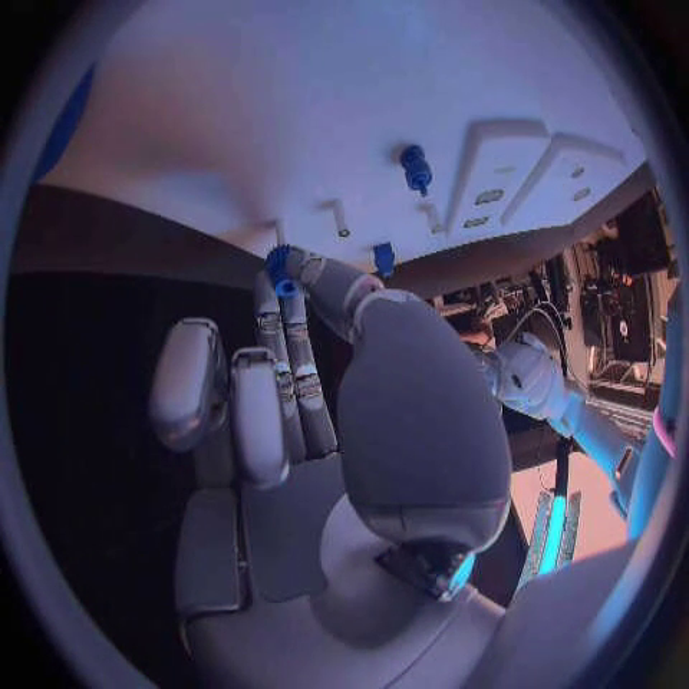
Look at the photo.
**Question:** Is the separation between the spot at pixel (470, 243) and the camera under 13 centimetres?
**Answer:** No

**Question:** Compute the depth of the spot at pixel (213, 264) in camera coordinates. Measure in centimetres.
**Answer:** 14.3

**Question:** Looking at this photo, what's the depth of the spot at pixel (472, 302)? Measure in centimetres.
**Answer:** 130.3

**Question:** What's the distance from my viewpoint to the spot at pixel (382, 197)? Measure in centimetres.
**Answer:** 11.8

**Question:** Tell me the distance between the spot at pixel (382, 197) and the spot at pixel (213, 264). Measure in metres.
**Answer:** 0.146

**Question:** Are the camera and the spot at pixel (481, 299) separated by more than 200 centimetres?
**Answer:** No

